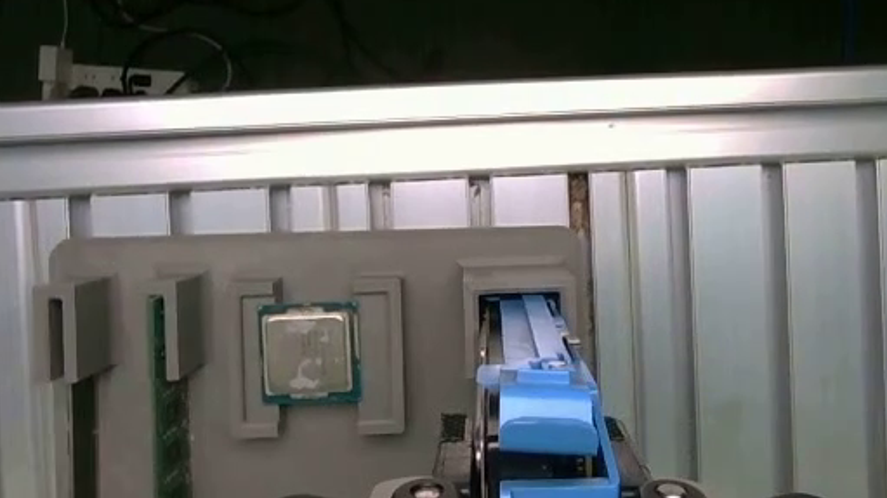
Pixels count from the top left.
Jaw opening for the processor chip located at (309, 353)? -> 3.4 cm
